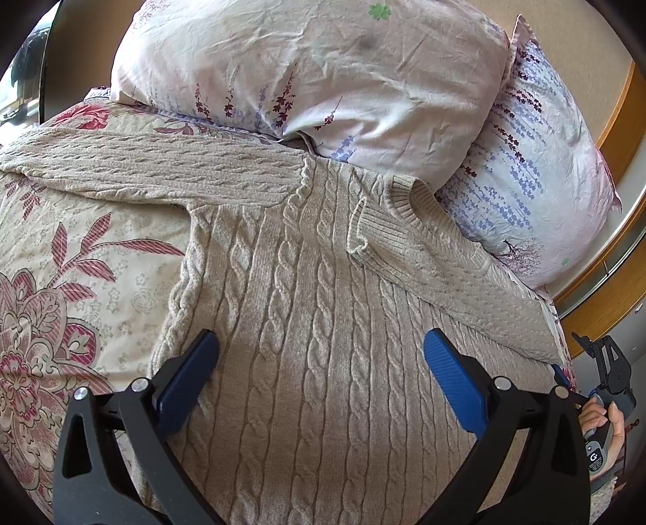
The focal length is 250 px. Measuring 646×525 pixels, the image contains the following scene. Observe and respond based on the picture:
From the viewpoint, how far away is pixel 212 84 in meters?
0.20

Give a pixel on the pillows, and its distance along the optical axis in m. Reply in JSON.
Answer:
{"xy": [323, 81], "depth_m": 0.204}

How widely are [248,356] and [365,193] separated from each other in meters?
0.22

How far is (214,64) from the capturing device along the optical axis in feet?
0.59

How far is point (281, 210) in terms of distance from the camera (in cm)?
19.2

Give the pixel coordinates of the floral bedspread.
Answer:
[73, 259]

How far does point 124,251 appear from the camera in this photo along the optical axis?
11.4cm

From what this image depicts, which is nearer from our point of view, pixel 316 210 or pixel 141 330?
pixel 141 330

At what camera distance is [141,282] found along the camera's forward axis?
0.360ft

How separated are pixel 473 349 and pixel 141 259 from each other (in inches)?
10.60

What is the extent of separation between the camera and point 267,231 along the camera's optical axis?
156mm

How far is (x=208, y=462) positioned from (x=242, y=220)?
13.7cm

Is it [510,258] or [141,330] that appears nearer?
[141,330]

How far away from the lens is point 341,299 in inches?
6.19

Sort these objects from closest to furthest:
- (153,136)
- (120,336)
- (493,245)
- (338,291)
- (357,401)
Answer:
(120,336)
(357,401)
(338,291)
(153,136)
(493,245)

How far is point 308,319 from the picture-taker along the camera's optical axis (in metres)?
0.14

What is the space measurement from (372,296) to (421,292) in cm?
5.5

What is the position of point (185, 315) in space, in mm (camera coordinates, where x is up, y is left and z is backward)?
(-25, 65, -104)

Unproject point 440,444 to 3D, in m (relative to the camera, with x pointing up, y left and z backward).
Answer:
(-0.119, -0.078, -0.116)
